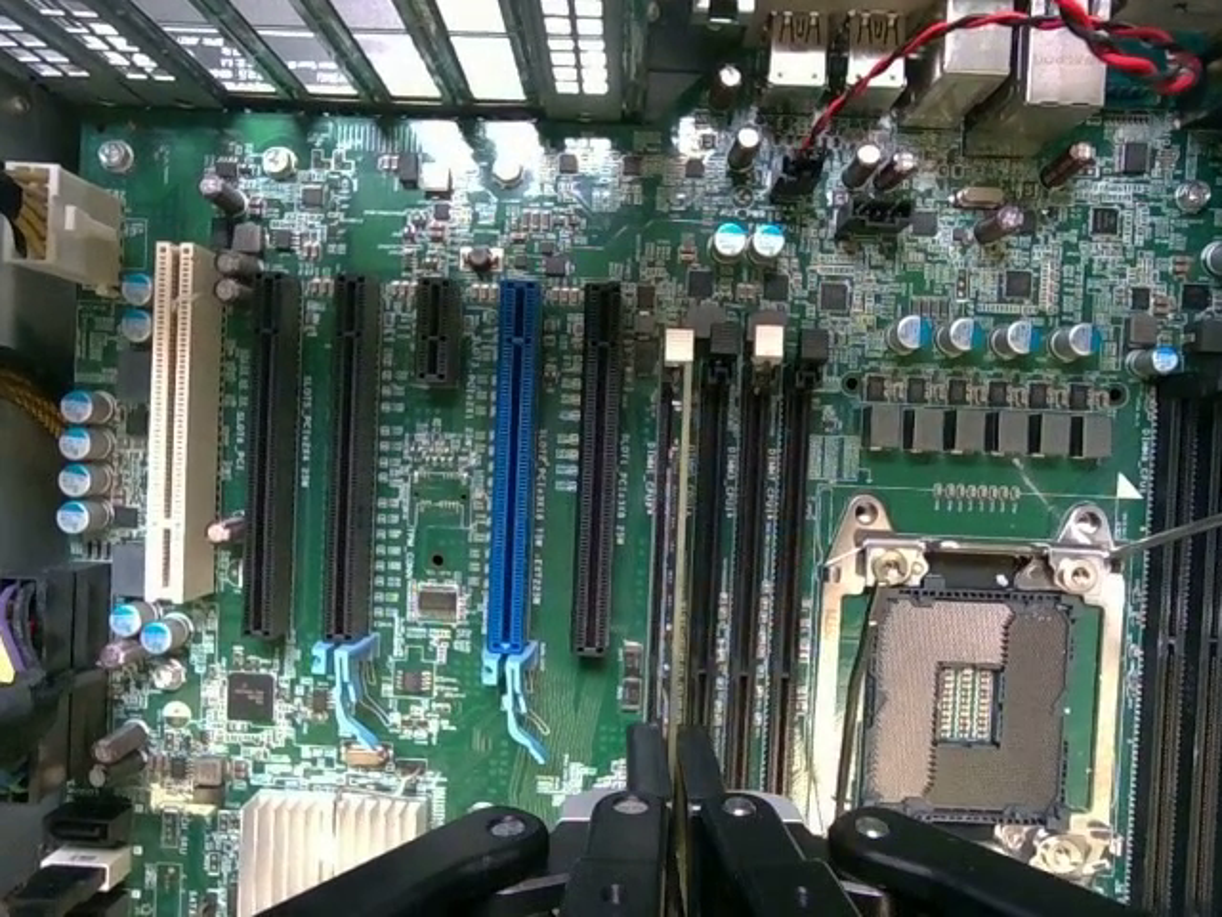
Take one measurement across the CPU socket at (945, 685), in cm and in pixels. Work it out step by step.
Actual size ≈ 7.8 cm
Edge pixels: (813, 679), (1120, 694)
Apparent size = √((1120 − 813)² + (694 − 679)²) = 307 px
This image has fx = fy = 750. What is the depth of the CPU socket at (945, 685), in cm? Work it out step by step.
Depth = focal length × actual size ÷ apparent size = 750 × 7.8 ÷ 307 = 19.1 cm
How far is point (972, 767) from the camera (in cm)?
18.8
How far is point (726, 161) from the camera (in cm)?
18.9
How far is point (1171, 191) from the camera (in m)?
0.186
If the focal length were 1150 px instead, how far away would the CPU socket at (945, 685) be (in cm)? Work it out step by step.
Depth = focal length × actual size ÷ apparent size = 1150 × 7.8 ÷ 307 = 29.2 cm
